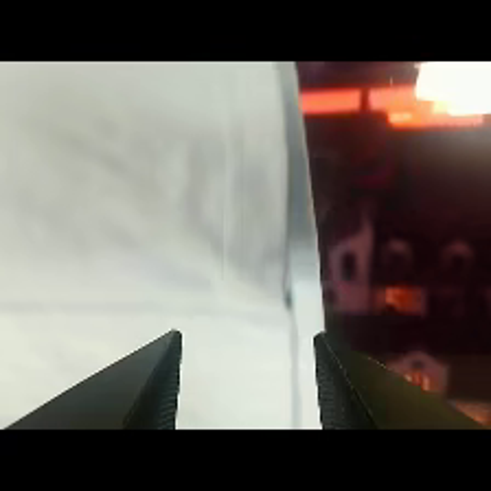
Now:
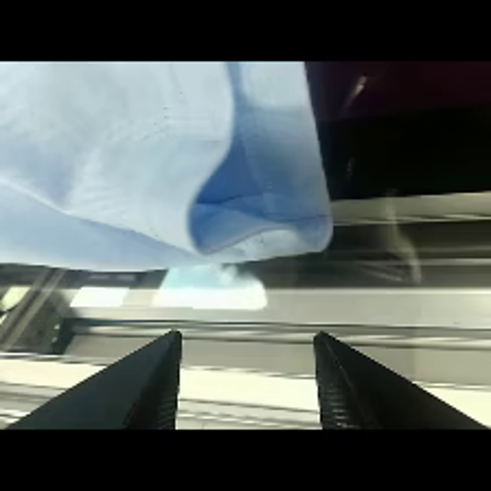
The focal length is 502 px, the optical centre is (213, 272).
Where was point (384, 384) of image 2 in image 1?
on the gripper
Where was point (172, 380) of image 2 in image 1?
on the gripper
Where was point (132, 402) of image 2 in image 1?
on the gripper
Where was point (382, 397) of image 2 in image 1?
on the gripper
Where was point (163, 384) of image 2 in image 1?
on the gripper
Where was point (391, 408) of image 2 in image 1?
on the gripper
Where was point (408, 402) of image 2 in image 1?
on the gripper
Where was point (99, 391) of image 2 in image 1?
on the gripper
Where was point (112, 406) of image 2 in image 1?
on the gripper
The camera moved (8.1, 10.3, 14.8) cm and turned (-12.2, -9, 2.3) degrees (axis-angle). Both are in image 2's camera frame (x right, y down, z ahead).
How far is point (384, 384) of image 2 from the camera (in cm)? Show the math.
Same point in image 1: it moves with the camera, so can't triangulate
Depth by eye ≈ 12.3 cm
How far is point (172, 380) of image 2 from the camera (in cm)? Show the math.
Same point in image 1: it moves with the camera, so can't triangulate
Depth by eye ≈ 15.4 cm
